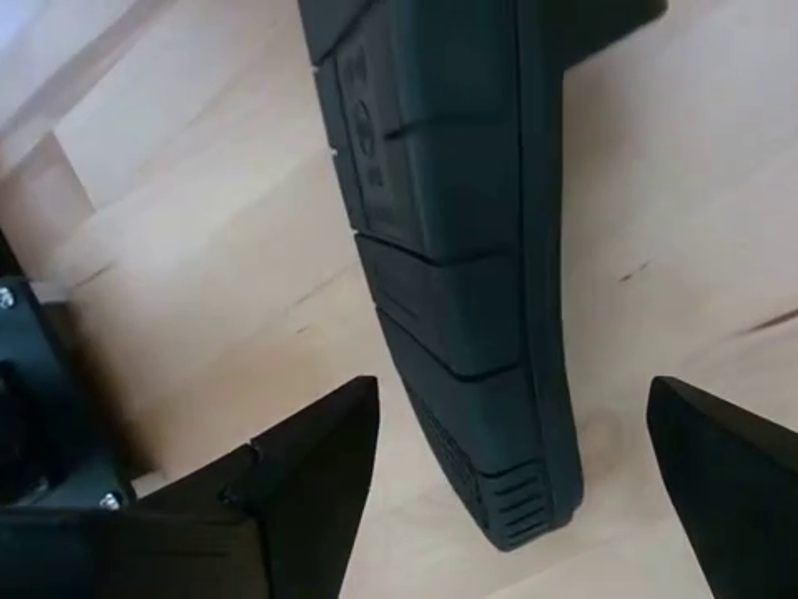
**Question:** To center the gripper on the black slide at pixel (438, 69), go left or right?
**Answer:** left

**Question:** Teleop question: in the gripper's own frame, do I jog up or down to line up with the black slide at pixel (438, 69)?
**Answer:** up

